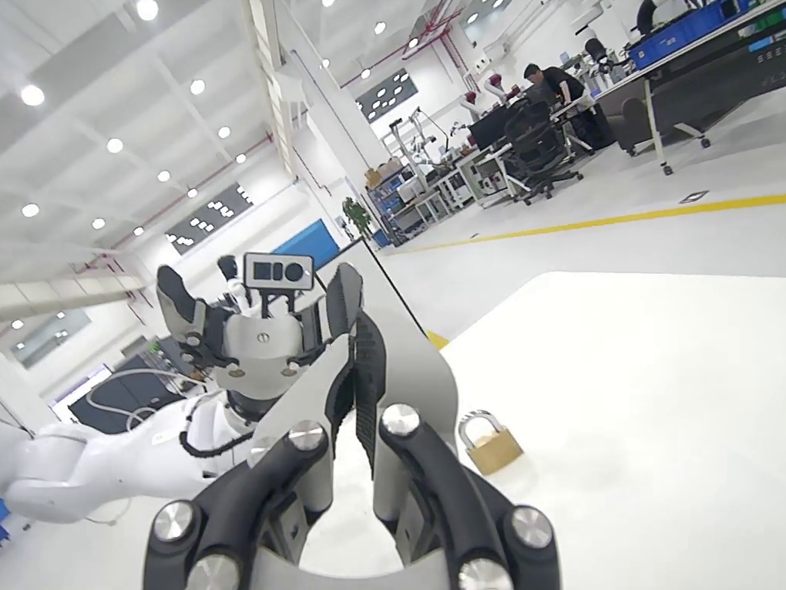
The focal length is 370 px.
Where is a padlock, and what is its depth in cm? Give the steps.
Pixel: (495, 449)
Opposite edges: (468, 452), (505, 427)
Apparent span = √((505 − 468)² + (452 − 427)²) = 45 px
Physical span ≈ 4.1 cm
Depth = focal length × physical span / apparent span = 370 × 4.1 / 45 = 33.7 cm
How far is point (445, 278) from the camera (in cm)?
383.1
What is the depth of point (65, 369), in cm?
571.5
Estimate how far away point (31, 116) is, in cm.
297.0
